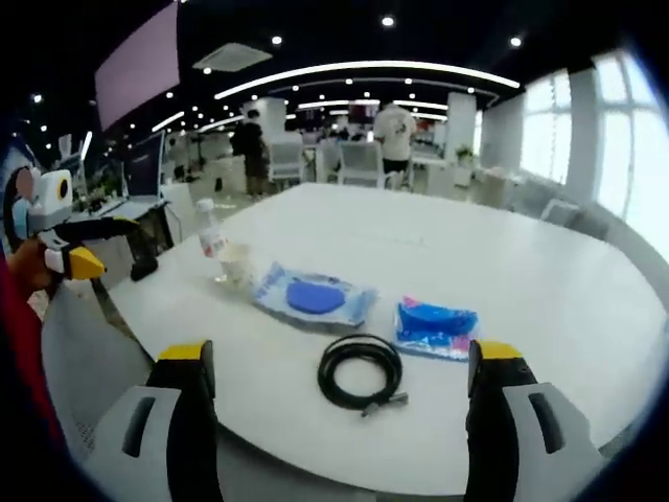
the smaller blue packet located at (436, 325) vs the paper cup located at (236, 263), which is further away the paper cup
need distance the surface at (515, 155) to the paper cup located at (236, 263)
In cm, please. about 497.7 cm
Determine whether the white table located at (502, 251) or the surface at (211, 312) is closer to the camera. the surface at (211, 312)
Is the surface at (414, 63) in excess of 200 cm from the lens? yes
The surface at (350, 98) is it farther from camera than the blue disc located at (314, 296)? yes
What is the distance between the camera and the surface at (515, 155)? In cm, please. about 310.5 cm
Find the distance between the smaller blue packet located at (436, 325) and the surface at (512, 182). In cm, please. about 306.6 cm
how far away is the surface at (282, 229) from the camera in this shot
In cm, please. about 68.1 cm
